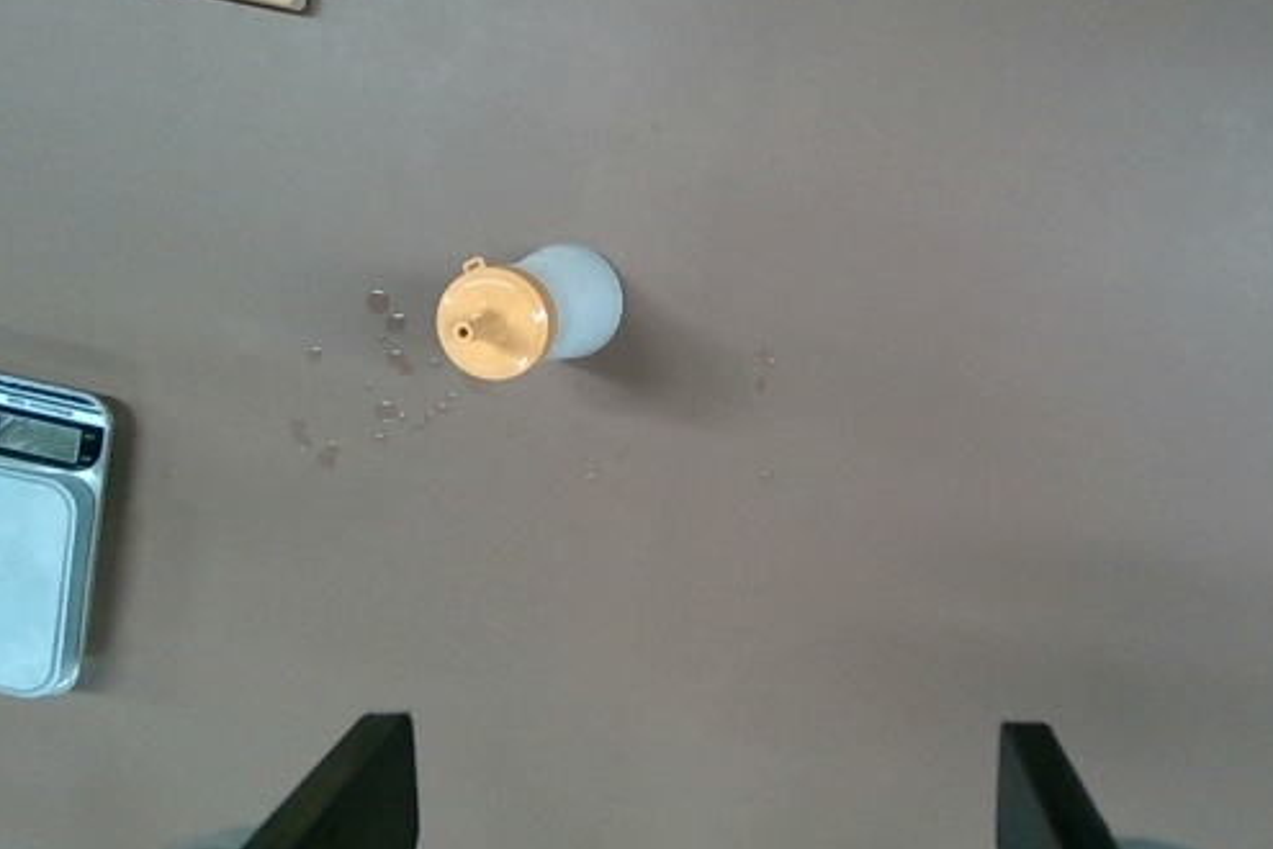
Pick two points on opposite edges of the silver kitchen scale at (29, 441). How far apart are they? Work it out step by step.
Actual size ≈ 20.0 cm
Opposite edges: (32, 382), (32, 695)
Size in pixels = 695 - 382 = 313 px
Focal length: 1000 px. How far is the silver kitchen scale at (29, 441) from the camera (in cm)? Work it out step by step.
Distance from the camera = focal length × actual size / size in pixels = 1000 × 20.0 / 313 = 63.9 cm
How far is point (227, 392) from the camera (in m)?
0.634
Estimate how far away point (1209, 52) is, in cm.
59.7
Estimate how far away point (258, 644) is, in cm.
66.0
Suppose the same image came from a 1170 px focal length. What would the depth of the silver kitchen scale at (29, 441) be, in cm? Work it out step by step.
Distance from the camera = focal length × actual size / size in pixels = 1170 × 20.0 / 313 = 74.8 cm
